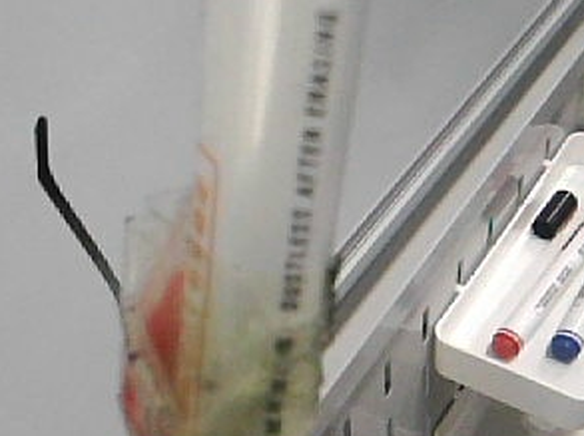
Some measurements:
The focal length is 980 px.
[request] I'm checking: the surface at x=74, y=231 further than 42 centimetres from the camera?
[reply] No.
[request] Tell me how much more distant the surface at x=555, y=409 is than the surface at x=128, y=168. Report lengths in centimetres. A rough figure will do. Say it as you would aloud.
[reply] Twenty-five centimetres.
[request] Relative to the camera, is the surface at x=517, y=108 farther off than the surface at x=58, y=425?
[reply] Yes.
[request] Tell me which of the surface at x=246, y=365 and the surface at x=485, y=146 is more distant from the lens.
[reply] The surface at x=485, y=146.
